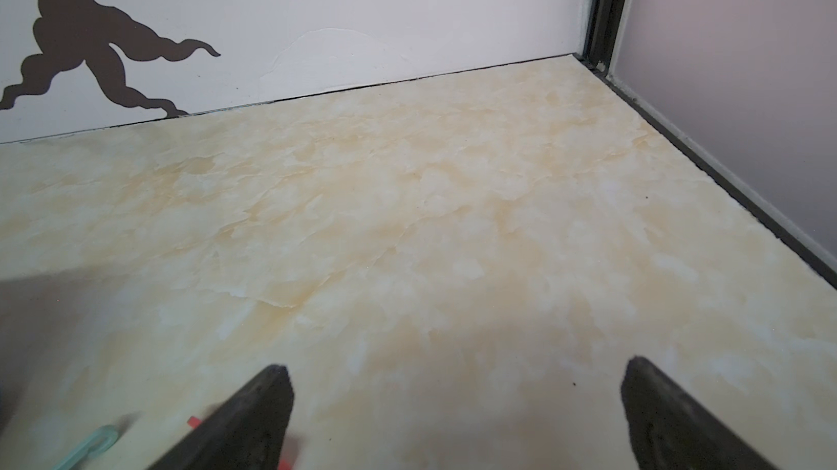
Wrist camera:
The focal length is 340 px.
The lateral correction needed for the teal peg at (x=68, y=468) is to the left.
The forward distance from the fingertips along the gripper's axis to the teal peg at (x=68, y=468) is 1.0 in.
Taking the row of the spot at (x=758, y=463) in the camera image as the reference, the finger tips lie above it.
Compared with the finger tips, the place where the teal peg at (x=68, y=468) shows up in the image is lower.
